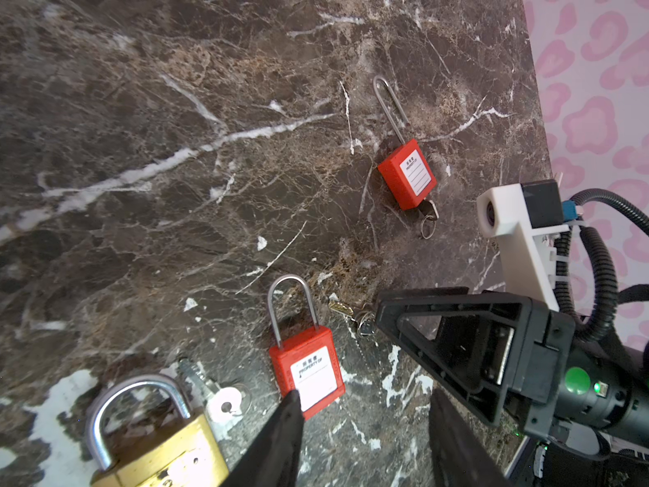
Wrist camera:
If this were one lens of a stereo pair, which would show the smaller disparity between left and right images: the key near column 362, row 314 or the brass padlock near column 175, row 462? The key.
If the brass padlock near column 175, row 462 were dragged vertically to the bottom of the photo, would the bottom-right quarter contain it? No.
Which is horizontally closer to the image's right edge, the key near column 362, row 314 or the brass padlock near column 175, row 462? The key.
